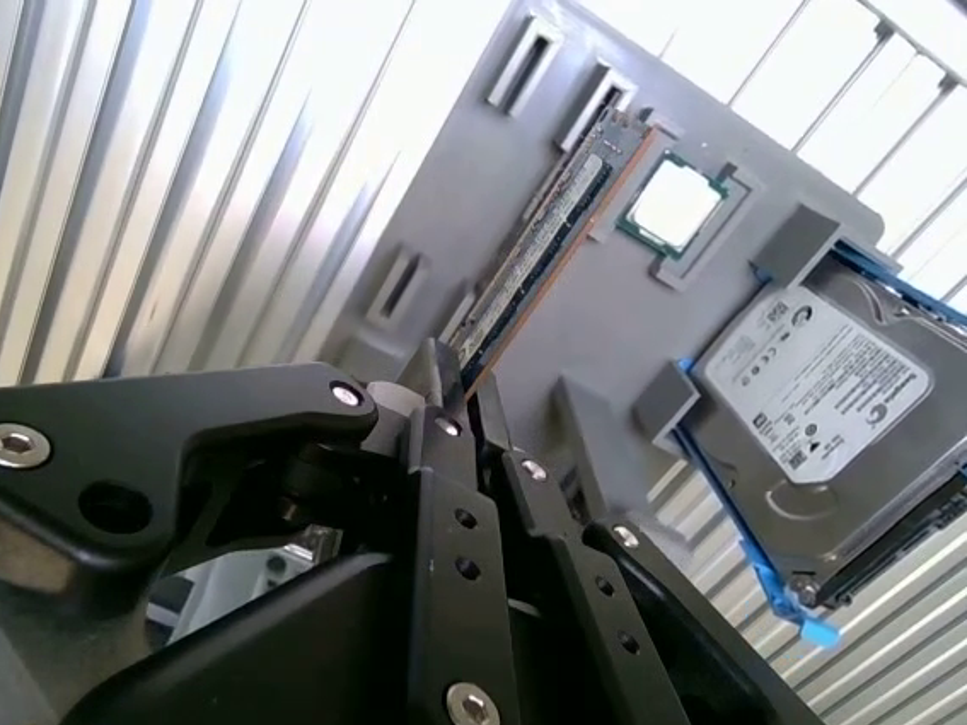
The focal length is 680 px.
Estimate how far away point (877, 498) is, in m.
0.23
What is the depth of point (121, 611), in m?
0.07
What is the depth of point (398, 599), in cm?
7.9
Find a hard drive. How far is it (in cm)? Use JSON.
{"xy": [828, 418], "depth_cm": 25.8}
